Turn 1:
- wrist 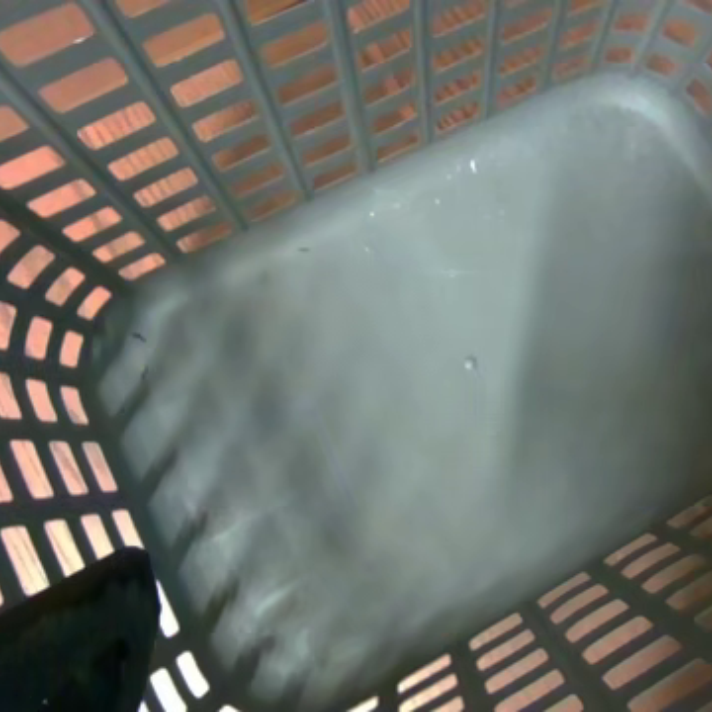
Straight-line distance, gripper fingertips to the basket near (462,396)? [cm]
23.8 centimetres
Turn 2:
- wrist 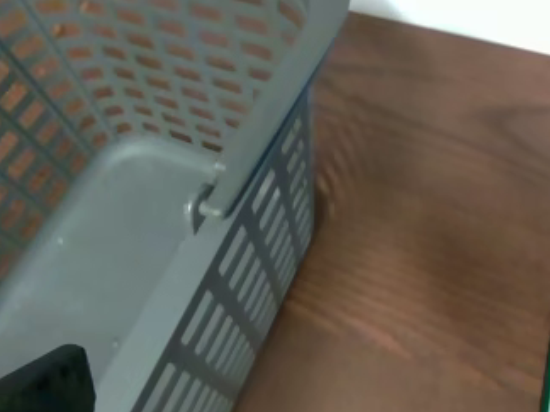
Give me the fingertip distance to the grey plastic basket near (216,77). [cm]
35.1 centimetres
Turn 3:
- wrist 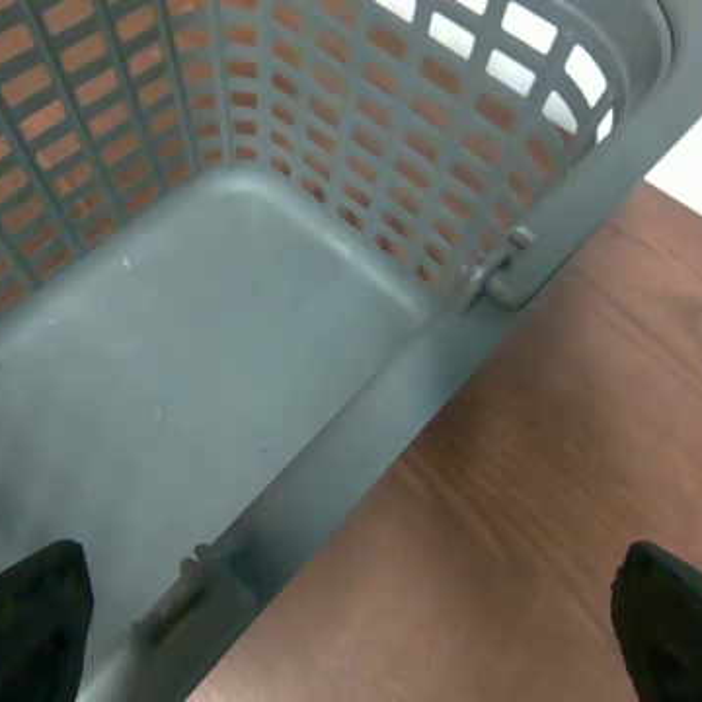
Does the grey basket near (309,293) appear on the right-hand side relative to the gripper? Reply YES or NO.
NO
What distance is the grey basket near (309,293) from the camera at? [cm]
44.8 centimetres
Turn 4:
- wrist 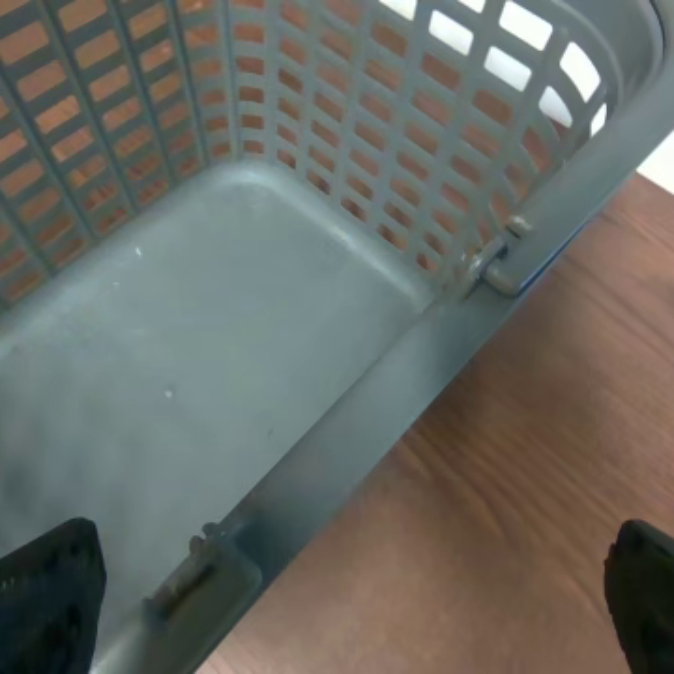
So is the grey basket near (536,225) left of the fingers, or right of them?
Right
